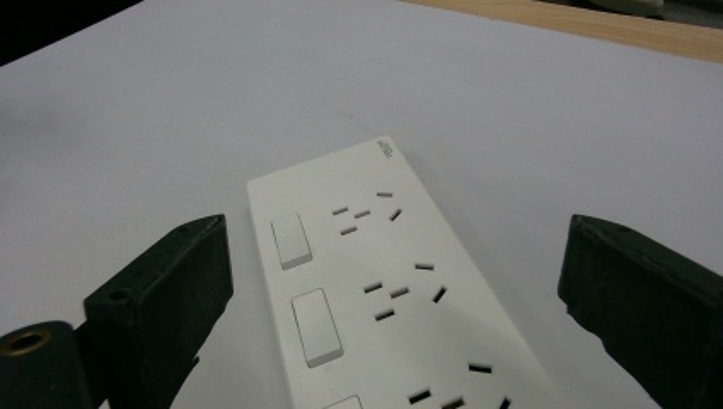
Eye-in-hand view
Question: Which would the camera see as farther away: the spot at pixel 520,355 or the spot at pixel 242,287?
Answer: the spot at pixel 242,287

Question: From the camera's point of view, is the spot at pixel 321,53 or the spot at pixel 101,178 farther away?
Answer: the spot at pixel 321,53

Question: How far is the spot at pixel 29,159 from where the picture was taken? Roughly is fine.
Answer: 28 cm

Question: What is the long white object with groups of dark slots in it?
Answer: It is a power strip with several sockets and switches.

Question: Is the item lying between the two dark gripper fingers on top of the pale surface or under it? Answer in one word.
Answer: On

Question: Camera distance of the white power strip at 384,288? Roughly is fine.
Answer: 15 cm

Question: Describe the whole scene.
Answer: A white power strip with sockets and rocker switches lies on a plain pale surface. Two dark gripper fingers reach in from the left and right sides, open around it. A strip of light wood shows along the top right, and the top left corner is black.

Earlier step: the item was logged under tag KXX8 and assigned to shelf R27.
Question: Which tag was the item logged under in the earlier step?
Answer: Tag KXX8

